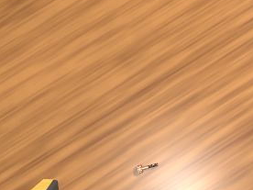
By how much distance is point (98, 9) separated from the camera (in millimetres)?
351

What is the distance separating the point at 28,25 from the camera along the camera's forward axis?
0.366 meters

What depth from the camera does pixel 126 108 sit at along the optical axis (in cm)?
32.4

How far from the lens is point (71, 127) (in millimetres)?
334

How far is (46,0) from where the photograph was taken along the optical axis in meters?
0.367

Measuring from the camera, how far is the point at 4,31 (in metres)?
0.372
